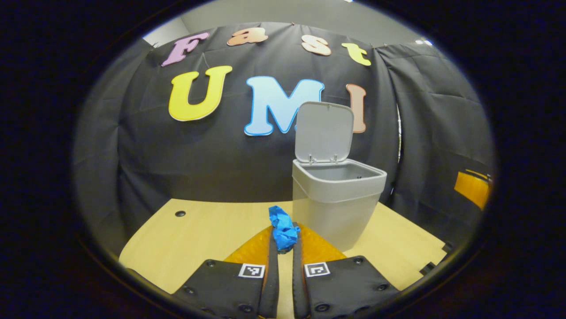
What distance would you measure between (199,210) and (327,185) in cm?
61.5

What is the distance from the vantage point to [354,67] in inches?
23.51

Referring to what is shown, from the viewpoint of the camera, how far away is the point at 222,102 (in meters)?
0.54

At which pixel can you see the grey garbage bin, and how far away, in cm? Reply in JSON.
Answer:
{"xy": [338, 199], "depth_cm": 26.0}

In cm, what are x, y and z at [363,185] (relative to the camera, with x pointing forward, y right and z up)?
(26.3, 17.1, -5.0)

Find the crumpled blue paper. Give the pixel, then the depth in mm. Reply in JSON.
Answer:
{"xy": [282, 228], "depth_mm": 114}

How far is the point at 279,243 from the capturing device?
95 mm

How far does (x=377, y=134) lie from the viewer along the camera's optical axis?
2.448 feet

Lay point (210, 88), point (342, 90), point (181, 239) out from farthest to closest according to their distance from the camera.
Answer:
point (342, 90) > point (210, 88) > point (181, 239)

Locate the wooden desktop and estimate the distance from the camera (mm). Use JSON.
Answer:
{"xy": [199, 239], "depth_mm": 377}

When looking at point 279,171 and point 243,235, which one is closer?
point 243,235

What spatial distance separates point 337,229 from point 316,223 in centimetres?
6.3

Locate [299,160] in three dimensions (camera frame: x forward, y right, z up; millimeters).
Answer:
(446, 52, 18)

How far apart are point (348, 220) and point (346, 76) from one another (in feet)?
2.73

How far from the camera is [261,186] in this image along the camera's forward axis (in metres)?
0.70

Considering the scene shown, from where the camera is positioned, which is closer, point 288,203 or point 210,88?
point 210,88

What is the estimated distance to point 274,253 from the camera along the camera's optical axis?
79 mm

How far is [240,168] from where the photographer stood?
0.65 m

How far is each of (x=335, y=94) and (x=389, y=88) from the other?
0.58 metres

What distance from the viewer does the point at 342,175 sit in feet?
1.56
